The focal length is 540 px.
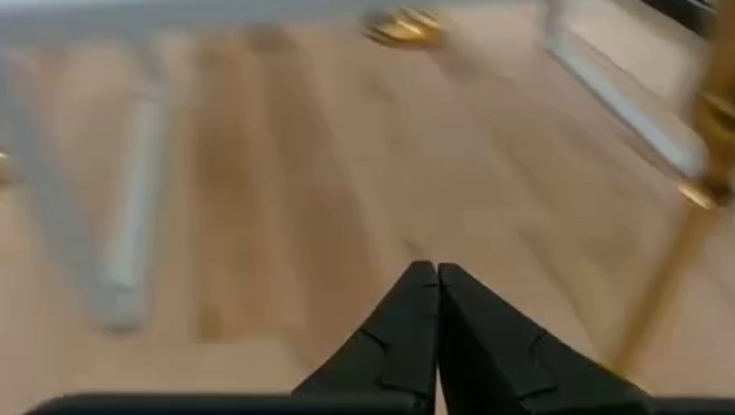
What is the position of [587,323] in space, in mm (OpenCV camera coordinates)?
(87, 46, 214)

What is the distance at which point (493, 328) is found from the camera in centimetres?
7.5

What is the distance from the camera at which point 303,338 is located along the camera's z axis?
211 mm

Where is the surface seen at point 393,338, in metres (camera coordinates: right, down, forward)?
(0.003, 0.017, 0.072)

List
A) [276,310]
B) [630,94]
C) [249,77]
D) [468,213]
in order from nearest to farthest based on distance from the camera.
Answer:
[276,310] → [468,213] → [630,94] → [249,77]

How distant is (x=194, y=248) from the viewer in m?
0.25

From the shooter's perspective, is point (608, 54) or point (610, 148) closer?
point (610, 148)

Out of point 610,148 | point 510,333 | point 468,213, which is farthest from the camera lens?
point 610,148

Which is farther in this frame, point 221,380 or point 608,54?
point 608,54

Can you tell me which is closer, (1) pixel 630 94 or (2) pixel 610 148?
(2) pixel 610 148

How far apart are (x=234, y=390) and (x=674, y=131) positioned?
0.28 meters

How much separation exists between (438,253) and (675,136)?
0.17 meters

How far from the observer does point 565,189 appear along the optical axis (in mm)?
277

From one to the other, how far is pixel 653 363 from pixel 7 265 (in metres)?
0.27

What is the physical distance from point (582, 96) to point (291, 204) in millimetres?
206

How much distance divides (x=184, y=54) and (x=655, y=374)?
14.55 inches

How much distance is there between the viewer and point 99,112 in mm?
347

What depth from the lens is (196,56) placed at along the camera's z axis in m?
0.41

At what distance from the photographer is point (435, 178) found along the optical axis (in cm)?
28.7

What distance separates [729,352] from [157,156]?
0.29 metres

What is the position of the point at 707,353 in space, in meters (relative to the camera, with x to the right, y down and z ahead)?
(0.130, 0.056, 0.204)

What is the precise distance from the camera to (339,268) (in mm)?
240

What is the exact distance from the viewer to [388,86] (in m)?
0.36
